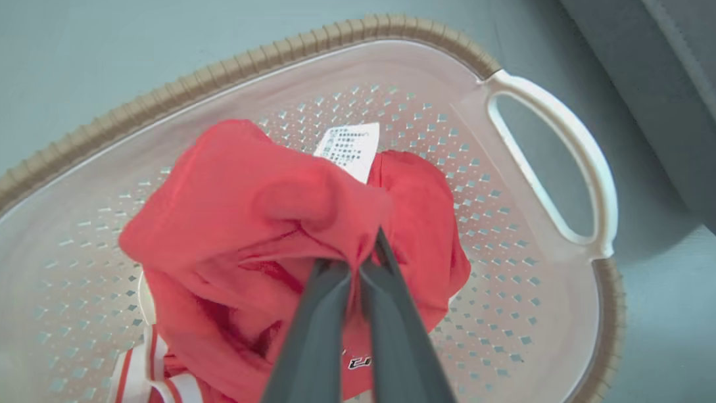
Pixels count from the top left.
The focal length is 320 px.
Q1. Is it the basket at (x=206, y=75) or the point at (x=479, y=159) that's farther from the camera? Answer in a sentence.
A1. Seen from the camera, of the basket at (x=206, y=75) and the point at (x=479, y=159) the further one is the point at (x=479, y=159).

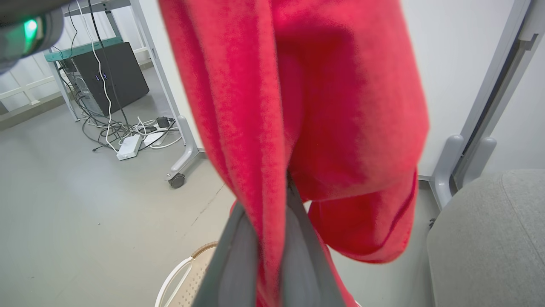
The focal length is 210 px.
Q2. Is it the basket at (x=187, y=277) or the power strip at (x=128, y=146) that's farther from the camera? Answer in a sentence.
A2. Seen from the camera, of the basket at (x=187, y=277) and the power strip at (x=128, y=146) the further one is the power strip.

